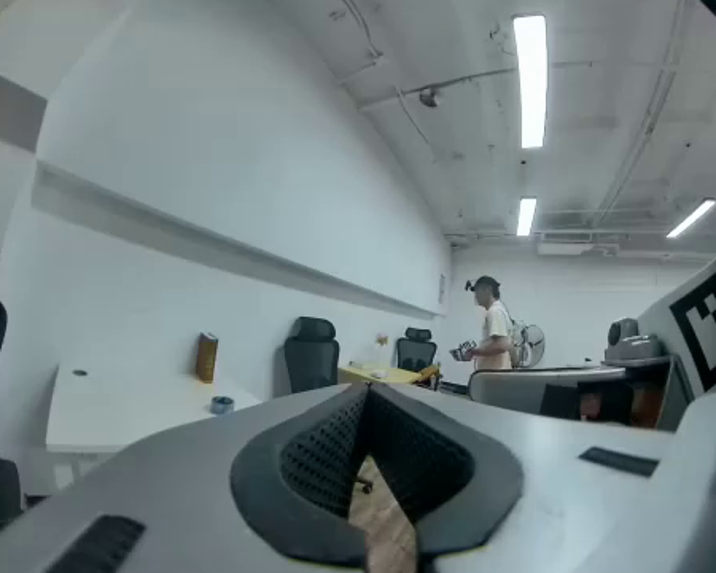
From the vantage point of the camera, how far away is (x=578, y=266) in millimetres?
3690

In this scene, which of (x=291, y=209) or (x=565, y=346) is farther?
(x=565, y=346)

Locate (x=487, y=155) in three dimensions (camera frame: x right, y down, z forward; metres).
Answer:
(1.568, -1.569, 2.418)

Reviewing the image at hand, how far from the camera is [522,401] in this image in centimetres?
12.5

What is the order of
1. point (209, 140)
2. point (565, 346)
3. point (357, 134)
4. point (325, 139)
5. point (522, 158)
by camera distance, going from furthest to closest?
point (565, 346) > point (522, 158) > point (357, 134) > point (325, 139) > point (209, 140)

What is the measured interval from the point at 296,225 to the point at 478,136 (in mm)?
2249

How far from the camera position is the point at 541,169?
2.40 m

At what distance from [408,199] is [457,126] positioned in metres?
1.07

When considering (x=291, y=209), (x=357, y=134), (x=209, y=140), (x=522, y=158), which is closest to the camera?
(x=209, y=140)

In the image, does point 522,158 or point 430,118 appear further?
point 522,158

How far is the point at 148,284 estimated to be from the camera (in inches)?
35.89

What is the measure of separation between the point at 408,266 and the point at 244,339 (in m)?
2.14

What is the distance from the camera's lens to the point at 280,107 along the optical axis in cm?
121.9

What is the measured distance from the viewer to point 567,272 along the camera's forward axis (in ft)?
12.47

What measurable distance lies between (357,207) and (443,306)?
3236 mm

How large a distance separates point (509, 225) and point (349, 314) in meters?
3.53

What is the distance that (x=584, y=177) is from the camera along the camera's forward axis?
2.26 meters

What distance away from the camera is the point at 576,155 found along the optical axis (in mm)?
1985

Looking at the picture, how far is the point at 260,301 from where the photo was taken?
4.730 feet

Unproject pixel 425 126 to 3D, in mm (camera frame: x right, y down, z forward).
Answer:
(724, -1716, 2195)

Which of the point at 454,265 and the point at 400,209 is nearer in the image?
the point at 400,209

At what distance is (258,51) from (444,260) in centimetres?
431.9

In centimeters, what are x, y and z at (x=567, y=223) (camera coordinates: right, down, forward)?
(373.2, -105.3, 334.2)
